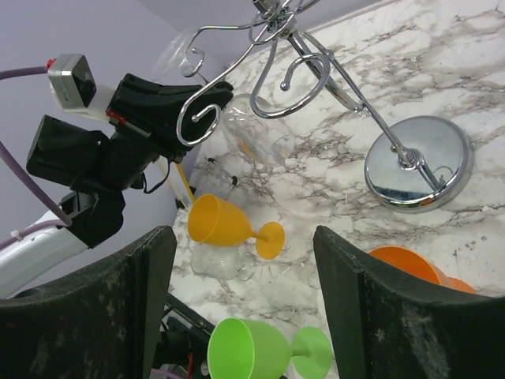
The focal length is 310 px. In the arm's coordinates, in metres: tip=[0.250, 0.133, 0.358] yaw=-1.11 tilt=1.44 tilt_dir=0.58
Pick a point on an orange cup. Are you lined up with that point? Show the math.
Orange cup: at (407, 260)
Where the gripper would land if lowered straight down: (451, 311)
Offset right in the image: about 0.012 m, ignoring height (the point only appears left of the landing spot because of the viewpoint)
Offset up in the image: about 0.026 m
Image right, in the arm's axes = (cos(yaw), sin(yaw)) = (cos(-1.11), sin(-1.11)) = (0.445, -0.896)
Image up, in the arm's axes = (-sin(yaw), cos(yaw)) = (0.896, 0.445)
Move = offset right * image right + offset up * image up = 0.012 * (0.445, -0.896) + 0.026 * (0.896, 0.445) = (0.029, 0.001) m
Goal = tip + move = (0.250, 0.133) + (0.029, 0.001) = (0.279, 0.134) m
Length of the move = sqrt(0.029^2 + 0.001^2) = 0.029 m
Lined up (within 0.02 m)? 0.029 >= 0.02, so no
